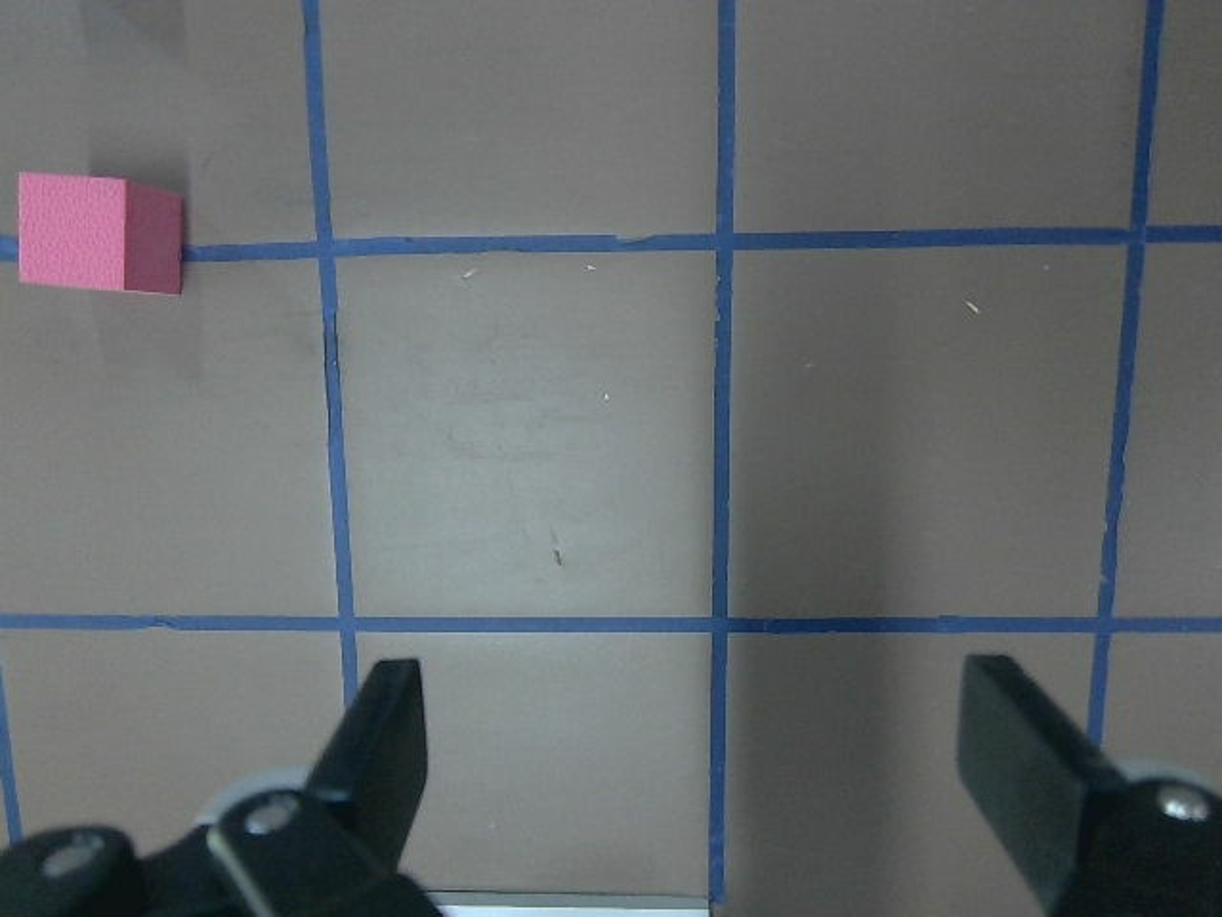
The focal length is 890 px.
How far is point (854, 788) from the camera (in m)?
0.582
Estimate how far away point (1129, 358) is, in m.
0.533
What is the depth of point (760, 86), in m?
0.516
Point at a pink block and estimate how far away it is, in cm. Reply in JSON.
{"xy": [96, 234], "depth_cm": 48.5}
